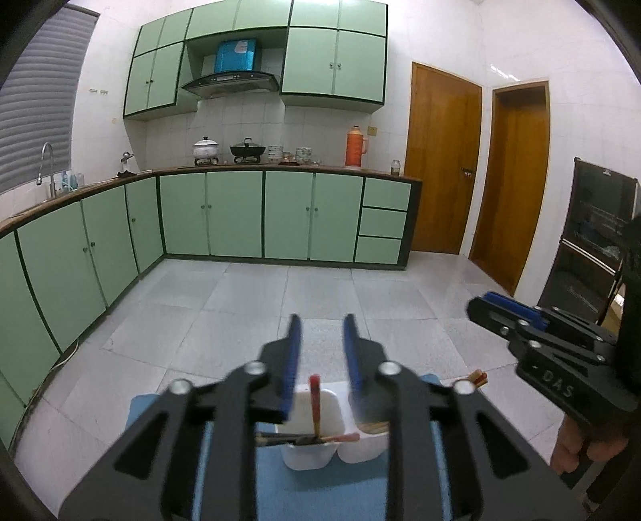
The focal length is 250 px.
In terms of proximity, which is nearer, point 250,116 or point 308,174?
point 308,174

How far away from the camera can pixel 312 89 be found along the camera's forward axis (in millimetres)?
1512

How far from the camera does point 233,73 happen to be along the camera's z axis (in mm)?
1393

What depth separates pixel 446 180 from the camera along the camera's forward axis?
90.81 inches

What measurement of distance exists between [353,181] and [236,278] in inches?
43.94

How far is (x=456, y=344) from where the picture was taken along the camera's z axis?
4.024 feet

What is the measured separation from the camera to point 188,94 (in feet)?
5.238

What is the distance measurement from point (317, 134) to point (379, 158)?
635 millimetres

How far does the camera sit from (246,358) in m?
1.062

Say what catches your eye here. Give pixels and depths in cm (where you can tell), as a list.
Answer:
- tiled floor (248, 305): 145.2 cm
- blue mat (320, 489)
- white two-compartment holder (316, 452): 20.8 cm

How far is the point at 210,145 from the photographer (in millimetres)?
1768

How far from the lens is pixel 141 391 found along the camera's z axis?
2.440 feet

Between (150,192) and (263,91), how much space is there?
1.358 m

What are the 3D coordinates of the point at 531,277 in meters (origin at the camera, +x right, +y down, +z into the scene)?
(1.792, 0.122, 1.534)

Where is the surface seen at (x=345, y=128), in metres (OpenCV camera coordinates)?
(0.218, -1.271, 2.061)

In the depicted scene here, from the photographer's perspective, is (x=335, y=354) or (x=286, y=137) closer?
(x=335, y=354)

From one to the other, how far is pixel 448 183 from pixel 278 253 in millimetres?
1920

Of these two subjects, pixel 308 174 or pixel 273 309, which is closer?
pixel 273 309
